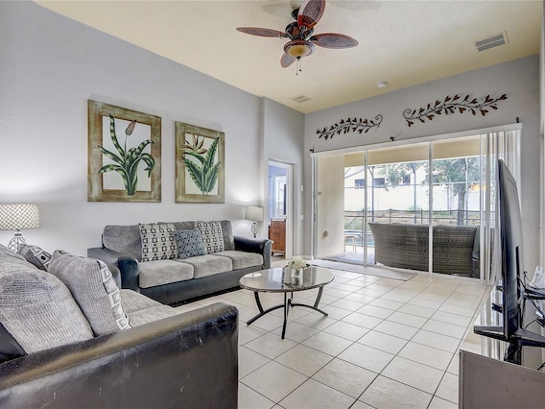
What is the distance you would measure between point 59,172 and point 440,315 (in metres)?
4.42

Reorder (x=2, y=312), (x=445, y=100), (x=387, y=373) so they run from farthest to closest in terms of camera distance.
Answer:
(x=445, y=100), (x=387, y=373), (x=2, y=312)

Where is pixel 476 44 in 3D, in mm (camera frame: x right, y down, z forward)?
(2574, -2016, 3760)

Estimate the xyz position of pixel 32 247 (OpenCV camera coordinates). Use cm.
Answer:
(-161, 29, 202)

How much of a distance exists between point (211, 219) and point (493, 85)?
4.70 meters

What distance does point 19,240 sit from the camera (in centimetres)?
299

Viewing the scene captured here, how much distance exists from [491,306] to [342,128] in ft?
15.8

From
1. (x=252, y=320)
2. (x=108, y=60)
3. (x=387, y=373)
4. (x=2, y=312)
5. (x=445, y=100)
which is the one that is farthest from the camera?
(x=445, y=100)

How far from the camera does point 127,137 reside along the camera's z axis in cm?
386

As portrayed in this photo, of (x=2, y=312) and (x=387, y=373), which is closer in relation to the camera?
(x=2, y=312)

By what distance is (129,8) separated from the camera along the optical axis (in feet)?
10.3

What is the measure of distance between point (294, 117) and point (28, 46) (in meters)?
4.48

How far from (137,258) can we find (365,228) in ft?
13.1

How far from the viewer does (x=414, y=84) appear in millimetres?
5012

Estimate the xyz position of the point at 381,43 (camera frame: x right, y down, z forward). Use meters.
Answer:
(1.36, -2.00, 3.73)

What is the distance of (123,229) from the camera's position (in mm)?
3647

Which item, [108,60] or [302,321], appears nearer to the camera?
[302,321]

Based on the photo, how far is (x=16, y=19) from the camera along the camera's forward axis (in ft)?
9.87

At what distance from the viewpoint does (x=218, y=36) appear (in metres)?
3.61

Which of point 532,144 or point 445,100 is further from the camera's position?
point 445,100

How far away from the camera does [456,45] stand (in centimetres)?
378

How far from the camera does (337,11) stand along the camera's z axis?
3.11 meters

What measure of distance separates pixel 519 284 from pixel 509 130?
3775 millimetres
